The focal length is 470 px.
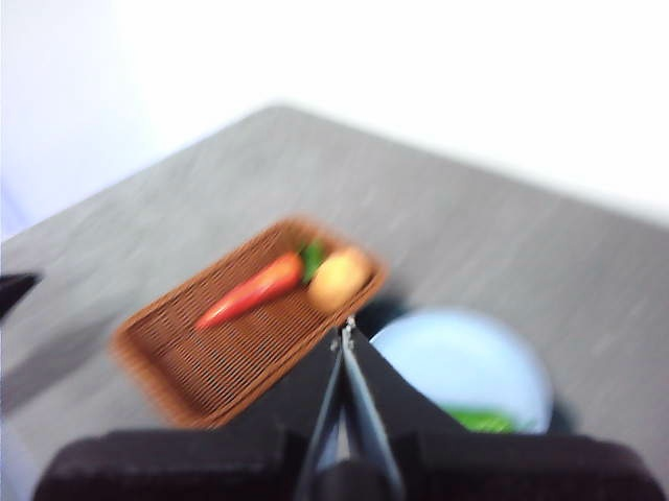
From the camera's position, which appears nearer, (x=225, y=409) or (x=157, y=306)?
(x=225, y=409)

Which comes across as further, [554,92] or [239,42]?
[239,42]

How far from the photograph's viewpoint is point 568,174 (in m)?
0.755

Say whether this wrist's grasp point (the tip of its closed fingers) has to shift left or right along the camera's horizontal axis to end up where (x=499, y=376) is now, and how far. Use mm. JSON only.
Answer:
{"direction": "right", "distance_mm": 167}

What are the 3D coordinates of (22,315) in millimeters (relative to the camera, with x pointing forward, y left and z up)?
(654, 443, -92)

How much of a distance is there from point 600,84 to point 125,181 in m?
0.803

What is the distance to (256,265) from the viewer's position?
25.01 inches

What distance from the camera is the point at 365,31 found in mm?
838

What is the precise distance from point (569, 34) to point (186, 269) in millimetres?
625

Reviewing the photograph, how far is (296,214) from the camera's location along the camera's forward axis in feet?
2.526

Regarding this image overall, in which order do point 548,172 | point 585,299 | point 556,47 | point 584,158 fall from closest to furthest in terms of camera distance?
1. point 585,299
2. point 556,47
3. point 584,158
4. point 548,172

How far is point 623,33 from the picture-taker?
0.599 meters

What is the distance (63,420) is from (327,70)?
0.744 metres

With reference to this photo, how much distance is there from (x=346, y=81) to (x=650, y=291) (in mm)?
636

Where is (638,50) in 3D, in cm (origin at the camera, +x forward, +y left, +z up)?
(59.9, -37.5, 25.3)

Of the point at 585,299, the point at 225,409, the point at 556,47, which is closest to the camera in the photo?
the point at 225,409

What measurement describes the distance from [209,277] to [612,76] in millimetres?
594

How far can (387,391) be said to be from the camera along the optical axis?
9.2 cm

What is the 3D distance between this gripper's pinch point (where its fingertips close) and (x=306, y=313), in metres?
0.484

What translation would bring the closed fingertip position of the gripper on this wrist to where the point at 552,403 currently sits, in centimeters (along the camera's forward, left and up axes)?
(36.8, -21.6, -13.1)

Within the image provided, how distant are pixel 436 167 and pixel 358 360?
76.2cm

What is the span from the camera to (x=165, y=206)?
2.685ft

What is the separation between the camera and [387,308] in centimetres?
60.9

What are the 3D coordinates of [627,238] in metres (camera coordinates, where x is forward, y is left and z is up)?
(0.662, -0.398, 0.015)

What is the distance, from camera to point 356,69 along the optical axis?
0.897m

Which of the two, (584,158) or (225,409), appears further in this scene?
(584,158)

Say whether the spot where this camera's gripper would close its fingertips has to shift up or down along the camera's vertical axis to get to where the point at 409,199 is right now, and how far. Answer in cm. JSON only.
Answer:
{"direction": "up", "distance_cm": 11.1}
